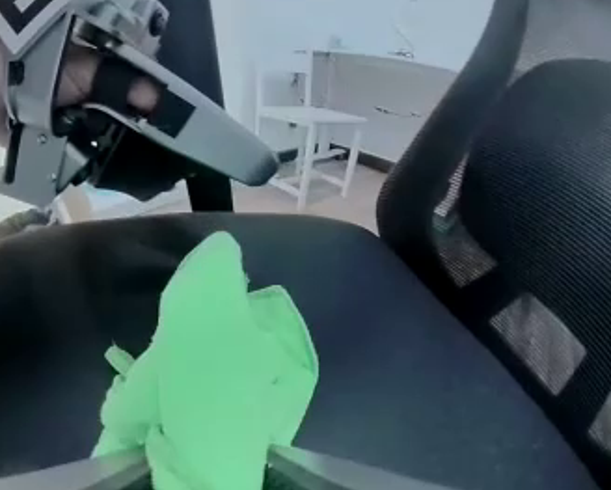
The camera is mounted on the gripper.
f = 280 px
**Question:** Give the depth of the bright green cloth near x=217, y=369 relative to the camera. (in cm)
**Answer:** About 8.5 cm.

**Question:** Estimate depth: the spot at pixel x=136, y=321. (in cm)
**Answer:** 15.4 cm.

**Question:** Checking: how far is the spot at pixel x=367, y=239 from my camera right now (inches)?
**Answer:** About 13.6 in from the camera.

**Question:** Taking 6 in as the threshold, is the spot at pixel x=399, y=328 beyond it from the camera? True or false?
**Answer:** true

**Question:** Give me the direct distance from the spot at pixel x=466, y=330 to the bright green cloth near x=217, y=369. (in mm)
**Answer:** About 268 mm apart.

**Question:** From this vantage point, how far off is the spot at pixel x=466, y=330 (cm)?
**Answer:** Roughly 26.9 cm from the viewpoint.

